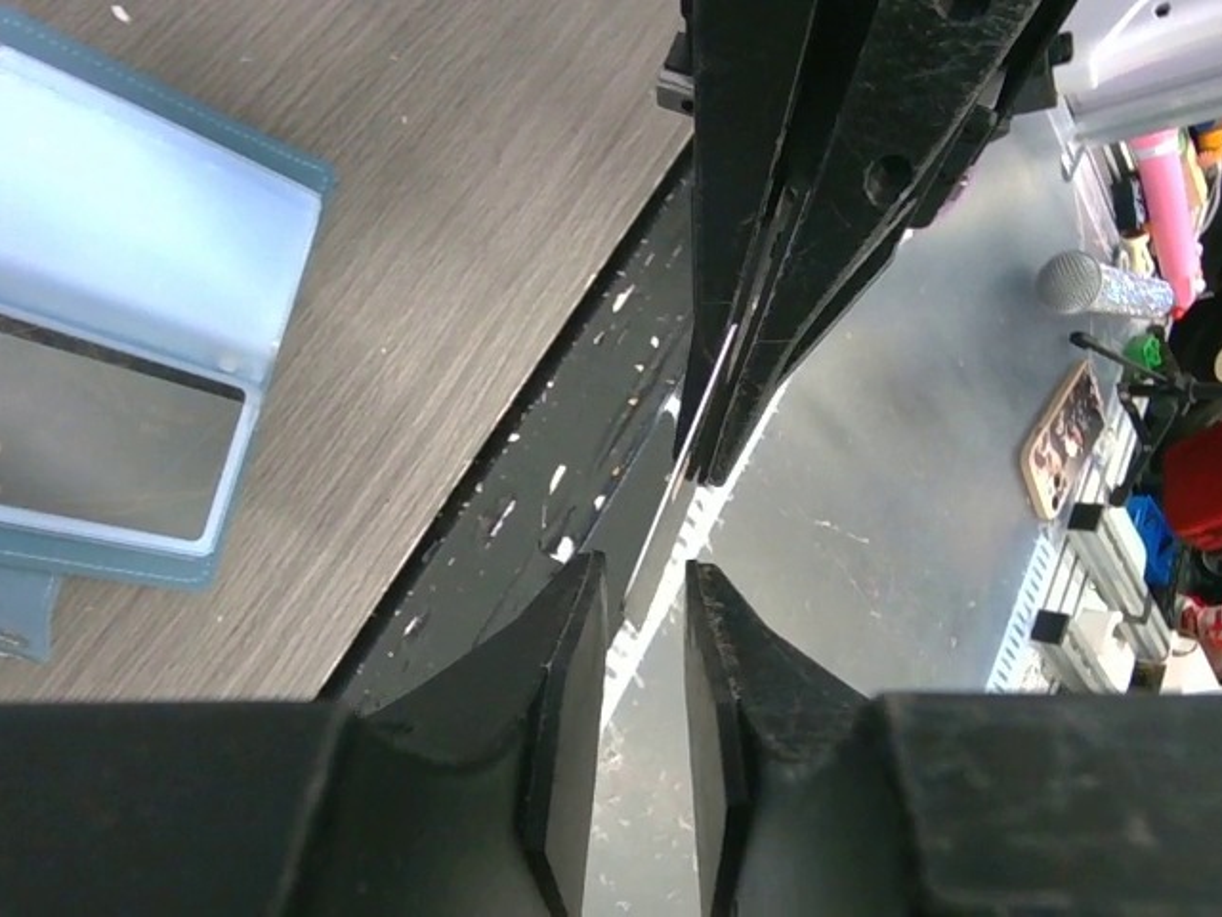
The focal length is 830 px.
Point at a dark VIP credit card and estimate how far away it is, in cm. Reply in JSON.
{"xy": [58, 444], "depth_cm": 24.8}
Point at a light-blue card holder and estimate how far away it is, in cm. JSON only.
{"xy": [130, 213], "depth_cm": 25.6}
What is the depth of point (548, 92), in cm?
37.3
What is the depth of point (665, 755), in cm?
43.0
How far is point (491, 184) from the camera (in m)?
0.35
